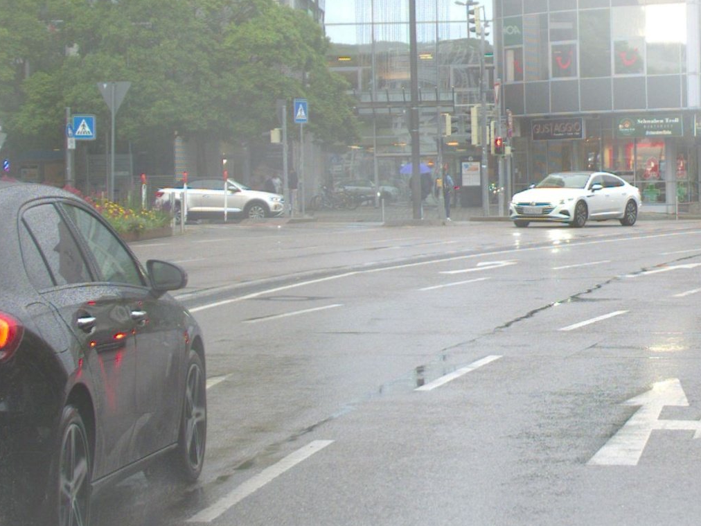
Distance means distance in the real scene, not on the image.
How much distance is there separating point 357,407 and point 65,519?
242 inches

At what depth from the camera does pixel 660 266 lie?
30873 mm

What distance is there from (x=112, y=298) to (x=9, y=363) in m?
0.39

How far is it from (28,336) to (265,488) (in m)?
3.21

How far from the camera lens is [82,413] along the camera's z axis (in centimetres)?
849

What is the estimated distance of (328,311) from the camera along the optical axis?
2297 centimetres

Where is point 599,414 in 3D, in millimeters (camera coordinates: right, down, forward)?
(1440, 871, 13718)

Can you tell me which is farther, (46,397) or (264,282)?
(264,282)

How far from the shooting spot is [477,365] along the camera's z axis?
1698 centimetres

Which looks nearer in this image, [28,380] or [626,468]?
[28,380]

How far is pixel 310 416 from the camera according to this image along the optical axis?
529 inches

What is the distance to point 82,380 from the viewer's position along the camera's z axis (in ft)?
26.7

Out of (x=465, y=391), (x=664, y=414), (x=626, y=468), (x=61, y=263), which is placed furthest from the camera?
(x=465, y=391)

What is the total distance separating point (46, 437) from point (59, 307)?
49 centimetres

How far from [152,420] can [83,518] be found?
0.50 metres

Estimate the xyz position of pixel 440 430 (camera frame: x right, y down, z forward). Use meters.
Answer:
(0.49, 0.90, 12.83)

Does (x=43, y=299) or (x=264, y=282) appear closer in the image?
(x=43, y=299)

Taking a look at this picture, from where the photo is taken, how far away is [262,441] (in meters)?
12.4

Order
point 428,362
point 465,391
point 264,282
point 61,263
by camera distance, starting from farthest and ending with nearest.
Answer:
point 264,282 > point 428,362 > point 465,391 > point 61,263

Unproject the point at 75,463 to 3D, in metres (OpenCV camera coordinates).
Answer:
(-0.87, 0.63, 7.56)

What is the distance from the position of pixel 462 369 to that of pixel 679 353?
7.34 feet

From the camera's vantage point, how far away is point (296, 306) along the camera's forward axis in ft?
79.0

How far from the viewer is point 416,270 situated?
3045 cm
